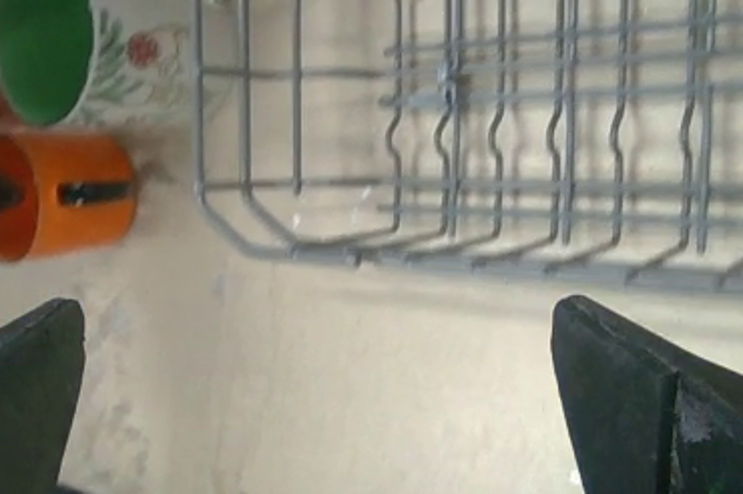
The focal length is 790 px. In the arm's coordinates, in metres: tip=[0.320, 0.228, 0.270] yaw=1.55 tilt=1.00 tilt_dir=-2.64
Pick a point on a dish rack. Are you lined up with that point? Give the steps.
Dish rack: at (597, 29)
Going straight down, the gripper lands at: (673, 233)
Offset right in the picture ~ -0.033 m
Offset up in the picture ~ 0.091 m
Picture right, in the arm's axes = (cos(yaw), sin(yaw)) = (cos(1.55), sin(1.55)) = (0.021, 1.000)
Picture up, in the arm's axes = (-sin(yaw), cos(yaw)) = (-1.000, 0.021)
Move = offset right * picture right + offset up * picture up = -0.033 * (0.021, 1.000) + 0.091 * (-1.000, 0.021) = (-0.092, -0.031) m
New position = tip + move = (0.320, 0.228) + (-0.092, -0.031) = (0.228, 0.197) m
Length of the move = sqrt((-0.092)**2 + (-0.031)**2) = 0.097 m
Lined up (within 0.02 m)? 0.097 >= 0.02, so no
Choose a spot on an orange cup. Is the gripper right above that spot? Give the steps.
Orange cup: at (75, 179)
Going straight down, the gripper lands at: (673, 233)
Offset right in the picture ~ -0.353 m
Offset up in the picture ~ 0.023 m
Picture right, in the arm's axes = (cos(yaw), sin(yaw)) = (cos(1.55), sin(1.55)) = (0.021, 1.000)
Picture up, in the arm's axes = (-sin(yaw), cos(yaw)) = (-1.000, 0.021)
Move = offset right * picture right + offset up * picture up = -0.353 * (0.021, 1.000) + 0.023 * (-1.000, 0.021) = (-0.030, -0.353) m
New position = tip + move = (0.320, 0.228) + (-0.030, -0.353) = (0.290, -0.125) m
Length of the move = sqrt((-0.030)**2 + (-0.353)**2) = 0.354 m
Lined up (within 0.02 m)? 0.354 >= 0.02, so no
